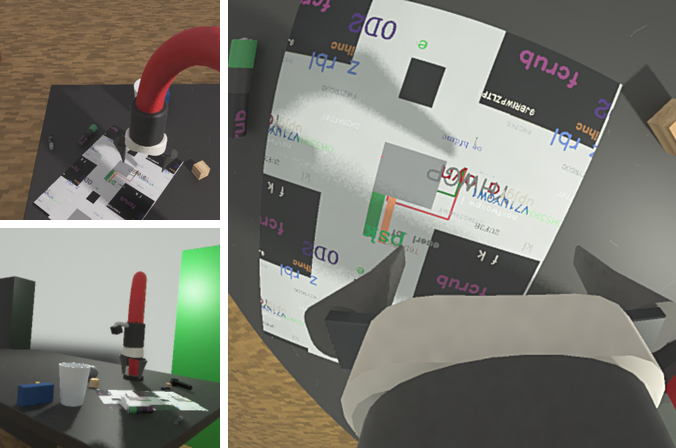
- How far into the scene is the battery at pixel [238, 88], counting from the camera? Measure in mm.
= 163
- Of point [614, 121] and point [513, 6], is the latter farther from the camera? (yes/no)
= No.
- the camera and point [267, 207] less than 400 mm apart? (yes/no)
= Yes.
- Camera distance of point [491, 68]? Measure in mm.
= 170
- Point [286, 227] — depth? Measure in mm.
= 218
